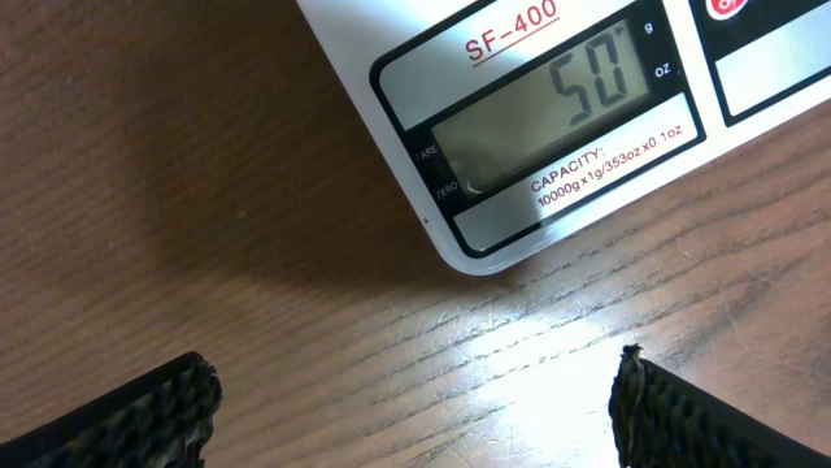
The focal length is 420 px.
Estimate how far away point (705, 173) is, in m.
0.12
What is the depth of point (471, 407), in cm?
14.0
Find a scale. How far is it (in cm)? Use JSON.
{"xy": [543, 105], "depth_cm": 10.2}
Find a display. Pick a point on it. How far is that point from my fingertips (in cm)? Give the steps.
Where the fingertips would meet: pixel (412, 384), depth: about 9.5 cm
Display: pixel (569, 95), depth: about 10.2 cm
Forward = object depth - fingertip depth = 10.2 - 9.5 = 0.7 cm
Right of the fingertips: about 3.8 cm
Down from the fingertips: about -6.7 cm
Straight-line distance = sqrt(forward^2 + right^2 + down^2) = sqrt(0.7^2 + 3.8^2 + (-6.7)^2) = 7.7 cm
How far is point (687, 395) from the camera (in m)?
0.07
